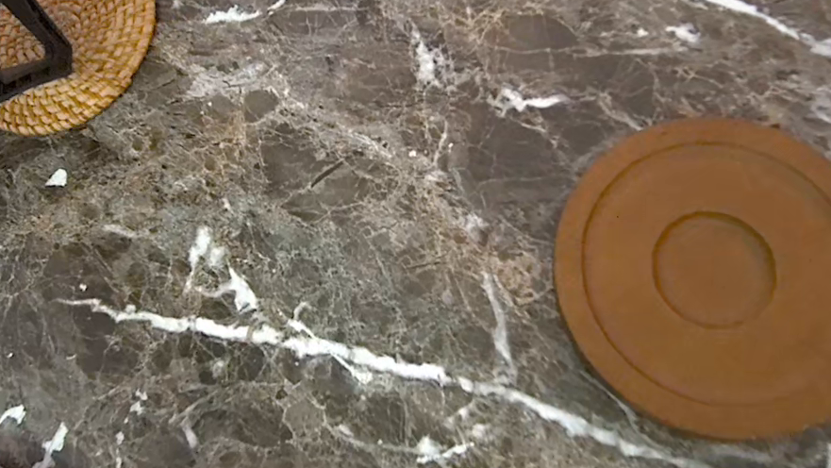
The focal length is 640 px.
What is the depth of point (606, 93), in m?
0.264
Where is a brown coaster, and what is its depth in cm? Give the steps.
Pixel: (724, 271)
Edges: (726, 121), (726, 438)
Apparent size = 438 − 121 = 317 px
Real size ≈ 10.7 cm
Depth = focal length × real size ÷ apparent size = 640 × 10.7 ÷ 317 = 21.6 cm
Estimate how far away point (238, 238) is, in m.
0.274
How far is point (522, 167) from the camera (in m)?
0.260
